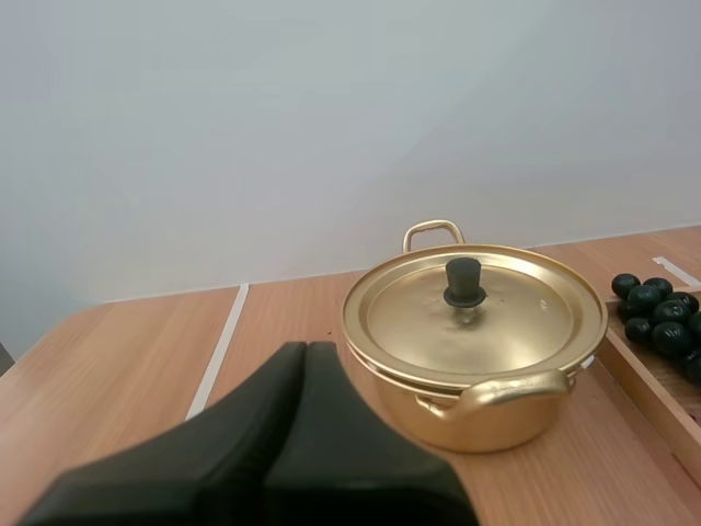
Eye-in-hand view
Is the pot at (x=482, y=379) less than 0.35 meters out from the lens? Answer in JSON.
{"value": true}

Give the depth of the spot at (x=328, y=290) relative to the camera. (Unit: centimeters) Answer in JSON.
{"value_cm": 46.8}

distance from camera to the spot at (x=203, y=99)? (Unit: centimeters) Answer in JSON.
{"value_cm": 40.3}

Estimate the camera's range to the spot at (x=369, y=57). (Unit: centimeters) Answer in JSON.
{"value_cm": 39.0}

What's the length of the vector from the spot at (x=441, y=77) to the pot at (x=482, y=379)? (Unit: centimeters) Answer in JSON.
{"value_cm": 30.4}

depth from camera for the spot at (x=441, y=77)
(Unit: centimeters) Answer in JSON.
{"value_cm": 40.3}

